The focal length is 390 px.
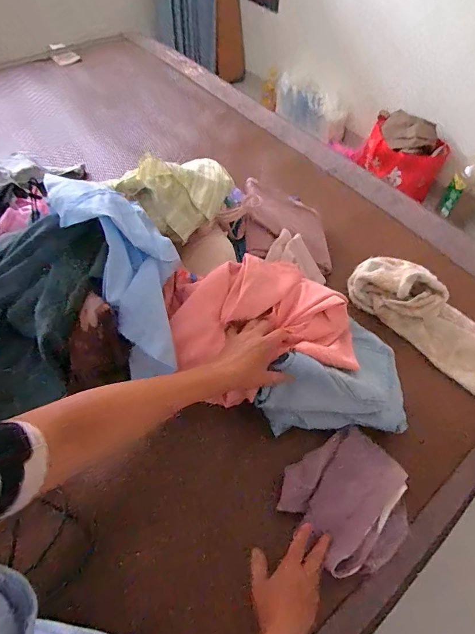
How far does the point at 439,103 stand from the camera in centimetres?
179.5

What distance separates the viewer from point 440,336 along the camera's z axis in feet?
2.378

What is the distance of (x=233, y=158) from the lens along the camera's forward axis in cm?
114.6

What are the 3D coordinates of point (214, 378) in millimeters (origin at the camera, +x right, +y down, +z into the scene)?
(-30, 80, 501)

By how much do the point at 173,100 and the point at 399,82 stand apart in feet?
4.062

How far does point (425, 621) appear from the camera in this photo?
147.9 centimetres

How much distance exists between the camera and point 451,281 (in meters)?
0.905

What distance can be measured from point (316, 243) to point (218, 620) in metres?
0.683

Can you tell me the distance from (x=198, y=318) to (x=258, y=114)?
105.4 centimetres

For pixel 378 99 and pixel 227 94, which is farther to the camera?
pixel 378 99

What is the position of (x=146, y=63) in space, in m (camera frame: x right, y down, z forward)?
(-0.283, -0.795, 1.266)

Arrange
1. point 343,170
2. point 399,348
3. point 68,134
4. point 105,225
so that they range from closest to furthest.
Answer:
1. point 105,225
2. point 399,348
3. point 343,170
4. point 68,134

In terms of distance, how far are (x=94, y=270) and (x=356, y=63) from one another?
6.501ft

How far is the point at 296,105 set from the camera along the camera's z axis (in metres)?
2.201

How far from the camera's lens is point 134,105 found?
4.006 ft

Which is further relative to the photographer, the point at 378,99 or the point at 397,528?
the point at 378,99

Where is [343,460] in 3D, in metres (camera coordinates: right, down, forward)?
(0.160, 0.217, 0.571)

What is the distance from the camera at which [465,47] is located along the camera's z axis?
65.34 inches

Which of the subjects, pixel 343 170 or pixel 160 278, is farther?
pixel 343 170

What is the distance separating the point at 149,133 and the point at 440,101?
1.400m

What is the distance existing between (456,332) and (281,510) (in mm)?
473

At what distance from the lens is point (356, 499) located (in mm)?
533

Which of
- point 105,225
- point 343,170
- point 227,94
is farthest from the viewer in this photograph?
point 227,94
